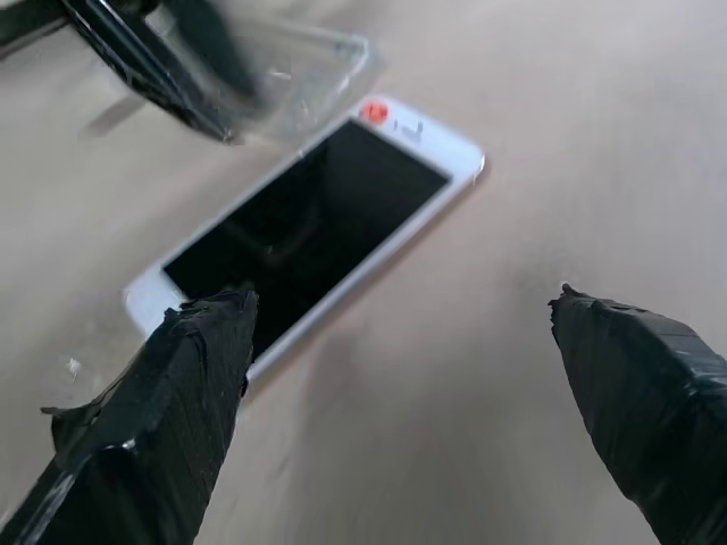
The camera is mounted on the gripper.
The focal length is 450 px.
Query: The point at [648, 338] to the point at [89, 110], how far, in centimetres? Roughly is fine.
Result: 21 centimetres
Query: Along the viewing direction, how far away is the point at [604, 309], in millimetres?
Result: 81 millimetres
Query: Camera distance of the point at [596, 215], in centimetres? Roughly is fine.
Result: 14 centimetres
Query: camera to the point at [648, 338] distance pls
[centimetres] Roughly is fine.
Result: 7 centimetres
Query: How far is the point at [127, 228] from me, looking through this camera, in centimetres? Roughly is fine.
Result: 15 centimetres
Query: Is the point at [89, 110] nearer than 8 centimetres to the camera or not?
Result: nope
